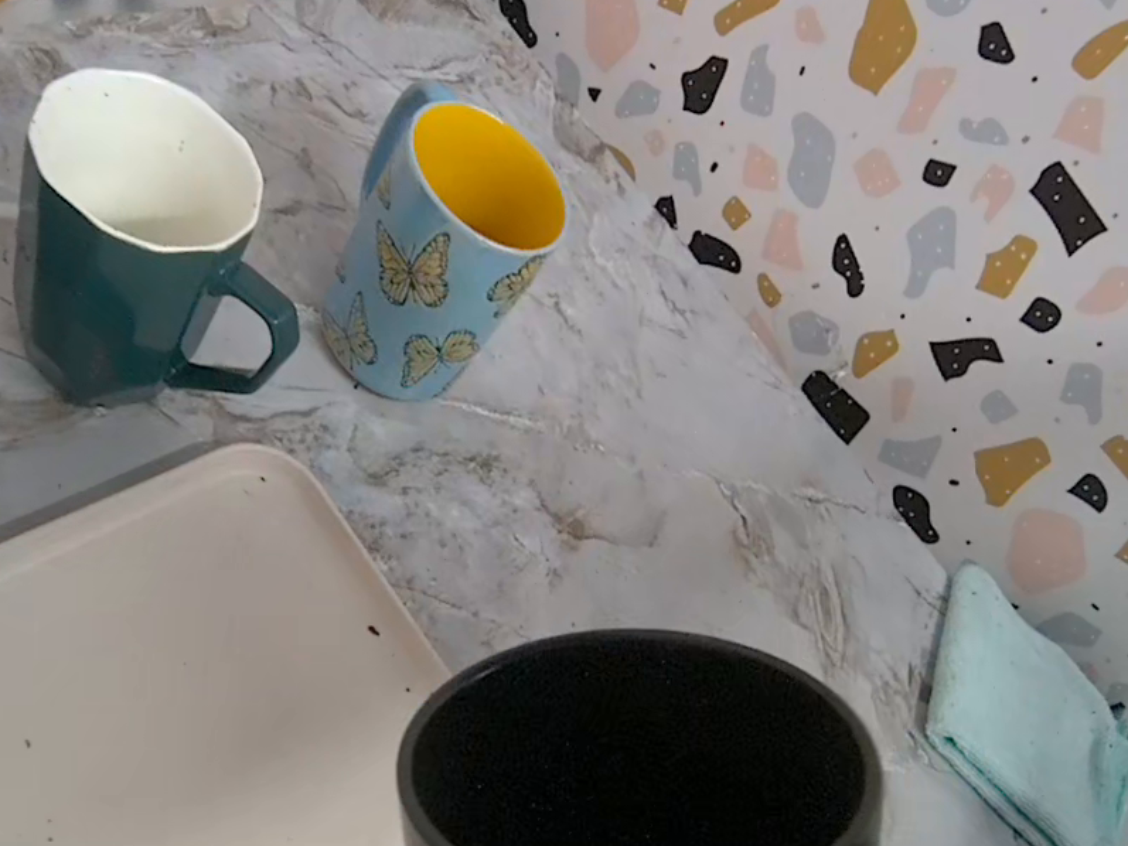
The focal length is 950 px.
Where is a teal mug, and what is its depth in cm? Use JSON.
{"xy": [143, 180], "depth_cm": 38.8}
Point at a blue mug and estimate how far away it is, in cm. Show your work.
Position in the image: (455, 239)
Edges: (359, 209), (514, 303)
Apparent size = √((514 - 359)² + (303 - 209)²) = 181 px
True size ≈ 8.3 cm
Depth = focal length · true size / apparent size = 950 · 8.3 / 181 = 43.6 cm
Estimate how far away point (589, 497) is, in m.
0.540
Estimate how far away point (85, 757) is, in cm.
35.2
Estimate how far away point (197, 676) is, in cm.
38.5
